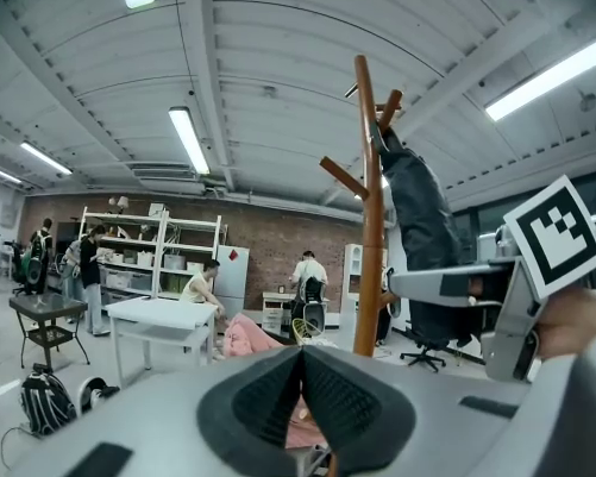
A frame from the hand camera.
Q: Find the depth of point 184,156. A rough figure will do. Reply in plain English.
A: Estimated at 2.4 metres.
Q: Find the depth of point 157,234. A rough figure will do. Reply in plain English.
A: Estimated at 2.5 metres.
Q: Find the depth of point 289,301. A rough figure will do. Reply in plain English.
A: Estimated at 2.7 metres.
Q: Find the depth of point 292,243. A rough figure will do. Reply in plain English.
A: Estimated at 3.5 metres.
